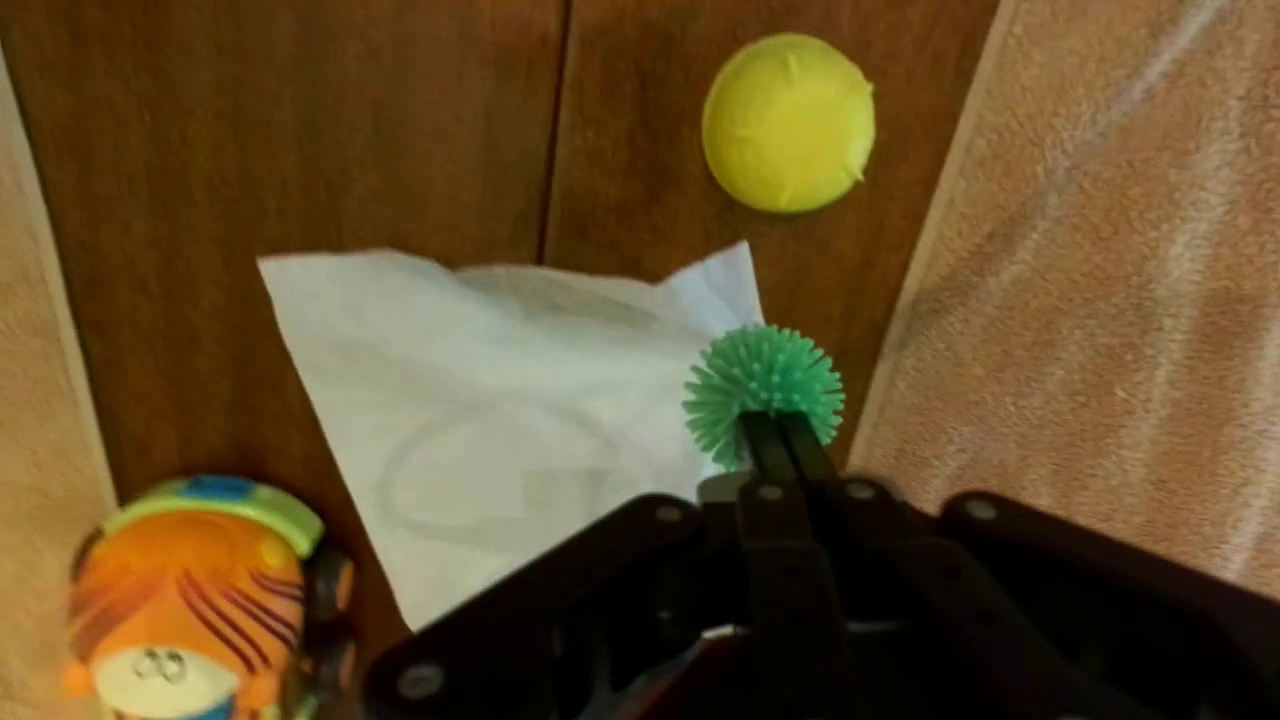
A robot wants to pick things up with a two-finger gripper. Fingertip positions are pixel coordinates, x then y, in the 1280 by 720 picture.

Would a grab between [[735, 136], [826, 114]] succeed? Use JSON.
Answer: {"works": false, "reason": "too_narrow"}

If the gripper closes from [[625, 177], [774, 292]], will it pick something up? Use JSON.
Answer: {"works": false, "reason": "misses"}

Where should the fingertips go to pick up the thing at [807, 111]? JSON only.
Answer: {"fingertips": [[745, 234], [819, 5]]}

